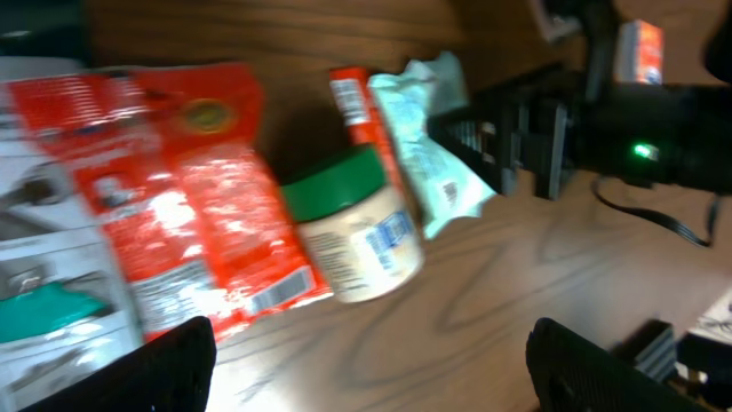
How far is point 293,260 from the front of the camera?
221 mm

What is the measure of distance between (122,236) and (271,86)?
0.13 metres

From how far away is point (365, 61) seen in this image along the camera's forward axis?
0.923 ft

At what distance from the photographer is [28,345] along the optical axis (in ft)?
0.58

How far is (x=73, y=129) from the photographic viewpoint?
17.7cm

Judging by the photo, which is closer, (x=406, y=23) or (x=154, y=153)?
(x=154, y=153)

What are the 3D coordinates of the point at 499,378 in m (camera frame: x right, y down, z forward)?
(0.133, 0.172, 0.368)

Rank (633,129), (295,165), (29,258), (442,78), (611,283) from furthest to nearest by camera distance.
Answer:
(611,283), (442,78), (295,165), (633,129), (29,258)

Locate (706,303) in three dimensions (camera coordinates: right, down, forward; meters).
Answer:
(0.564, 0.162, 0.609)

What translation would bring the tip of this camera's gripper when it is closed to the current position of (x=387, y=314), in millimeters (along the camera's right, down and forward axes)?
(18, 53, 204)

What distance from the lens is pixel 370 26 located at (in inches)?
11.13

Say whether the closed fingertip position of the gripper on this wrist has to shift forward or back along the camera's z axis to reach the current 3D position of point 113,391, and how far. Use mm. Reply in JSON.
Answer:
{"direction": "back", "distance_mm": 34}

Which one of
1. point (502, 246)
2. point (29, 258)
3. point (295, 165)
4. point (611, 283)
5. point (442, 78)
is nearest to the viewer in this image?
point (29, 258)

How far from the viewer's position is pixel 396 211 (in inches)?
8.83

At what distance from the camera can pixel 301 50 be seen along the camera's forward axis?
257mm

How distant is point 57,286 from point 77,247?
20 mm

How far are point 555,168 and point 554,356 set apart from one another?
166mm

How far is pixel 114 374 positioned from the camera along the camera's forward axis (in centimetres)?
6.5

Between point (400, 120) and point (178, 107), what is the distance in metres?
0.15

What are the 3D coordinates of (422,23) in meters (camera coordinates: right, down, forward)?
(0.047, -0.152, 0.307)

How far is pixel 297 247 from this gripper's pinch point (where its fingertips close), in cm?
13.3

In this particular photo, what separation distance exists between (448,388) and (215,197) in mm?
269

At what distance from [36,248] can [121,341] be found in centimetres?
6.2

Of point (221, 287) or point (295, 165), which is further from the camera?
point (295, 165)

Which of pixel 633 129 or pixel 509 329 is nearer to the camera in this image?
pixel 633 129

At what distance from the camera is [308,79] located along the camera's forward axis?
26.0 centimetres

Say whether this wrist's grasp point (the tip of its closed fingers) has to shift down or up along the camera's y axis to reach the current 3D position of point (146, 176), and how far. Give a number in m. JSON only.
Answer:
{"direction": "up", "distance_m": 0.048}
